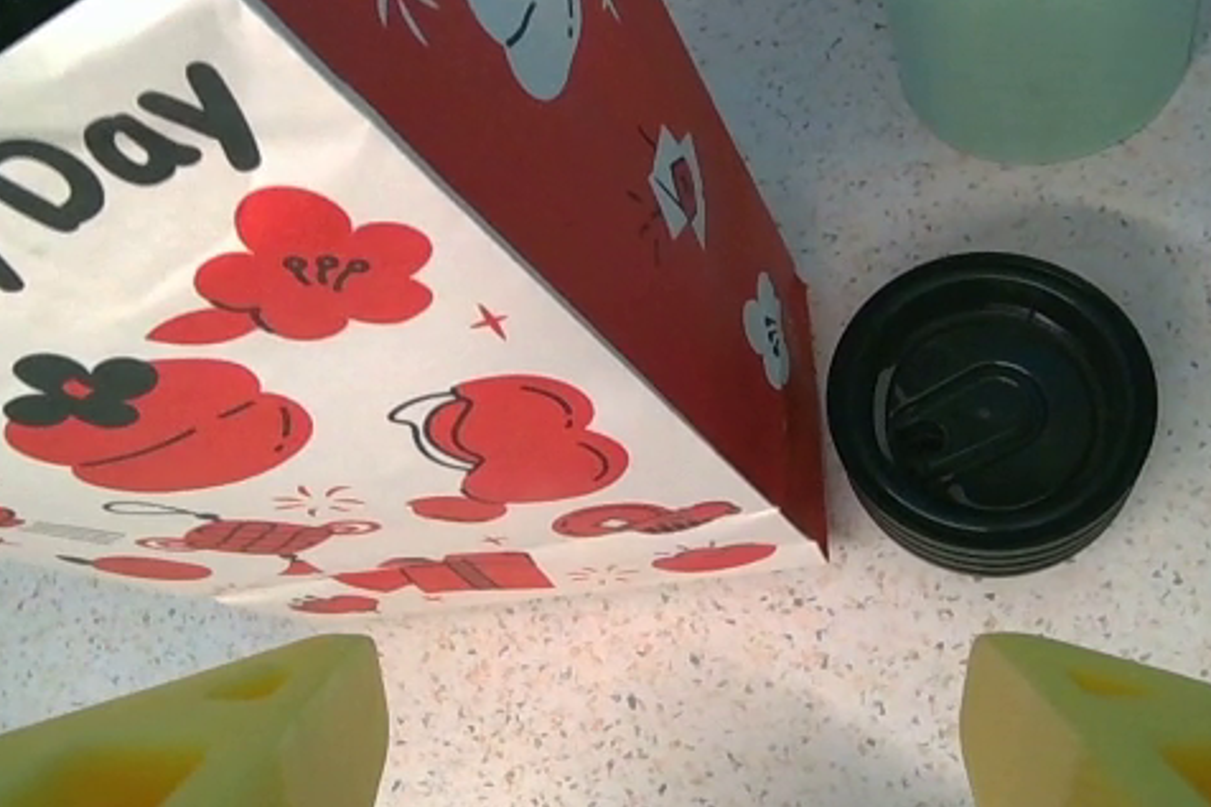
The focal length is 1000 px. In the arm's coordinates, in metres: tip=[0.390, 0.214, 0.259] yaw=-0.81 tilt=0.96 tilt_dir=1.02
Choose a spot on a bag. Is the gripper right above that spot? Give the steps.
Bag: at (339, 276)
Going straight down, the gripper lands at: (949, 758)
Offset right in the image ~ -0.061 m
Offset up in the image ~ 0.065 m
Image right, in the arm's axes = (cos(yaw), sin(yaw)) = (cos(-0.81), sin(-0.81)) = (0.689, -0.724)
Image up, in the arm's axes = (-sin(yaw), cos(yaw)) = (0.724, 0.689)
Move = offset right * image right + offset up * image up = -0.061 * (0.689, -0.724) + 0.065 * (0.724, 0.689) = (0.005, 0.089) m
Goal = tip + move = (0.390, 0.214) + (0.005, 0.089) = (0.395, 0.303) m
Distance to move = sqrt(0.005**2 + 0.089**2) = 0.089 m
Lined up (within 0.02 m)? 0.089 >= 0.02, so no
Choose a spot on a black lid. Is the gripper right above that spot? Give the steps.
Black lid: at (990, 380)
Going straight down, the gripper lands at: (949, 758)
Offset right in the image ~ 0.030 m
Offset up in the image ~ 0.103 m
Image right, in the arm's axes = (cos(yaw), sin(yaw)) = (cos(-0.81), sin(-0.81)) = (0.689, -0.724)
Image up, in the arm's axes = (-sin(yaw), cos(yaw)) = (0.724, 0.689)
Move = offset right * image right + offset up * image up = 0.030 * (0.689, -0.724) + 0.103 * (0.724, 0.689) = (0.095, 0.049) m
Goal = tip + move = (0.390, 0.214) + (0.095, 0.049) = (0.485, 0.263) m
Distance to move = sqrt(0.095**2 + 0.049**2) = 0.107 m
Lined up (within 0.02 m)? 0.107 >= 0.02, so no
